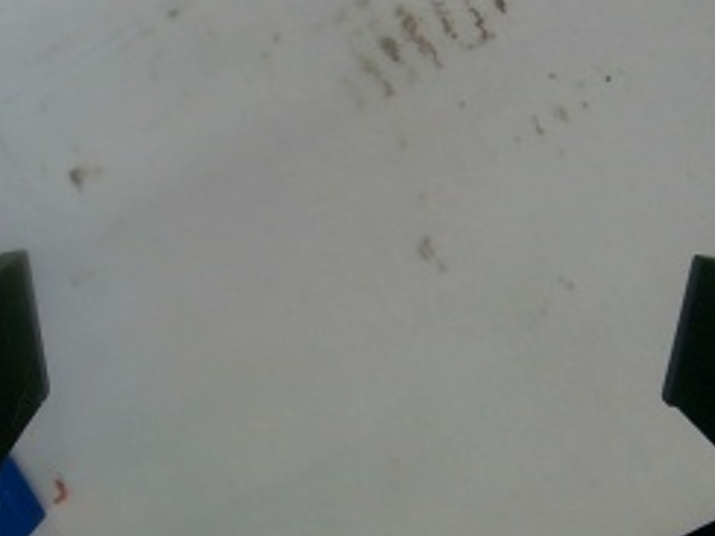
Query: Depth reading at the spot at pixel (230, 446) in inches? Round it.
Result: roughly 11 inches
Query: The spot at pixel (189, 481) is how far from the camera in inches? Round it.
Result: roughly 11 inches
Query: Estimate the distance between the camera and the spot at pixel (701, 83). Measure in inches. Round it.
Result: roughly 10 inches
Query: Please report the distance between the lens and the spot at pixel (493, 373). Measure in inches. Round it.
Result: roughly 11 inches
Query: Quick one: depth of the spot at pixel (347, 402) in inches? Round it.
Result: roughly 11 inches
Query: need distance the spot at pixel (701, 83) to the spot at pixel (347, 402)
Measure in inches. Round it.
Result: roughly 7 inches
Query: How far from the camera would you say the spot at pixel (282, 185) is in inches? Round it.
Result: roughly 10 inches
